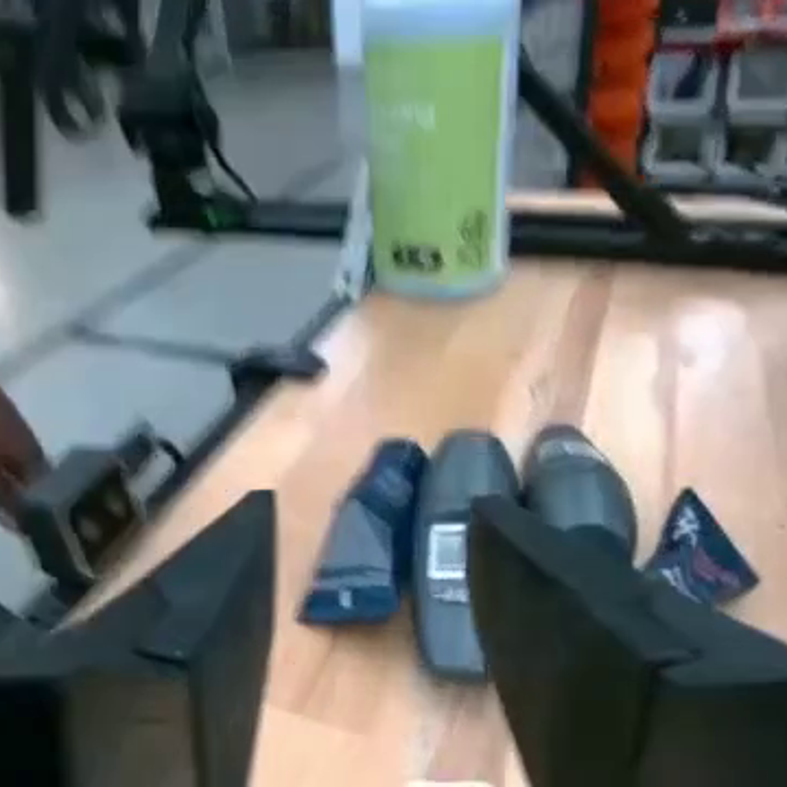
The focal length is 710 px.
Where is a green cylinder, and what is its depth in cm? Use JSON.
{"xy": [438, 136], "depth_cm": 47.7}
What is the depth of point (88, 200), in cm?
373.1
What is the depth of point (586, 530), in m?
0.269
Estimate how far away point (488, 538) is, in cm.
9.1
